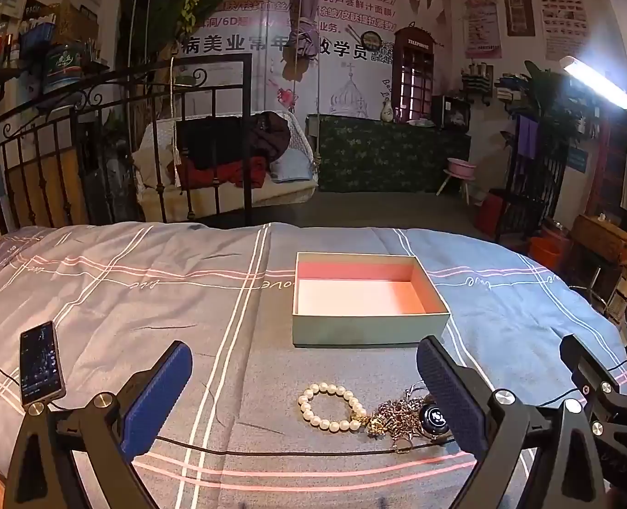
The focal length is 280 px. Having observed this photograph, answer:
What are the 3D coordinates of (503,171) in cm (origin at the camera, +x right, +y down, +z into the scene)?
(206.8, -90.9, 245.1)

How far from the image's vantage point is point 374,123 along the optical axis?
2479 millimetres

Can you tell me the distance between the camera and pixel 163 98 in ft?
6.040

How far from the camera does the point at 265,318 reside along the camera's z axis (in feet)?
1.247

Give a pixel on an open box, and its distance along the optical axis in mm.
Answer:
[369, 332], 330 mm

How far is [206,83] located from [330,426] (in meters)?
2.848

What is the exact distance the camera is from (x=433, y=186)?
2962 mm

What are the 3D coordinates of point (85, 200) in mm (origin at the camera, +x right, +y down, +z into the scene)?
(-927, -229, 853)

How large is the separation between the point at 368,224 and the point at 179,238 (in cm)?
162.9

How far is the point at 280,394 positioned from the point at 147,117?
2.299 metres

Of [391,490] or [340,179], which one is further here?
[340,179]

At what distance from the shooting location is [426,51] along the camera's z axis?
8.239 feet

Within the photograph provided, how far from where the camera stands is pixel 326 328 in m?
0.325

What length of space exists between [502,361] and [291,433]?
28.9 centimetres

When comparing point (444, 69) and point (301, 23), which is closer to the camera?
point (301, 23)

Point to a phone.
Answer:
[41,362]

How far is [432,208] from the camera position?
8.158 ft

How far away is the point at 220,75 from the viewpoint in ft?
7.207

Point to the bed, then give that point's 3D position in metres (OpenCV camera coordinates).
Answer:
[122,300], at (-0.318, 0.076, 0.387)

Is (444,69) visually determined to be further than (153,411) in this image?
Yes

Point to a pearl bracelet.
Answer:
[334, 406]
